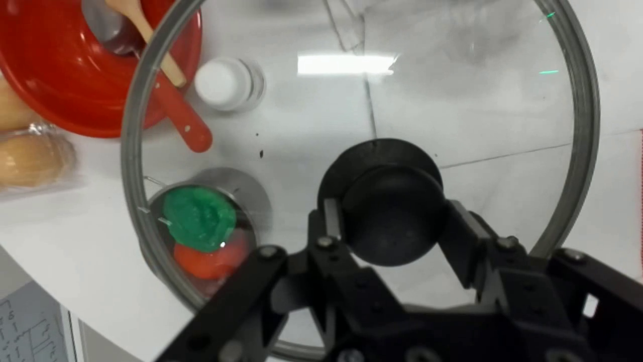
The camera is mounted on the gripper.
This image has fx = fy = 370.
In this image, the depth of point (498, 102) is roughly 31 cm.
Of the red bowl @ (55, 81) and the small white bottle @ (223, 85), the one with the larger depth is the red bowl.
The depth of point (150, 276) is 38 cm.
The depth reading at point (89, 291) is 39 cm.
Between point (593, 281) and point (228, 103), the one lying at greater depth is point (228, 103).
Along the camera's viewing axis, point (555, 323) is 9 cm out.
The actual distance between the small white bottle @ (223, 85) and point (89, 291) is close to 29 cm.
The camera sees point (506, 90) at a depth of 30 cm.
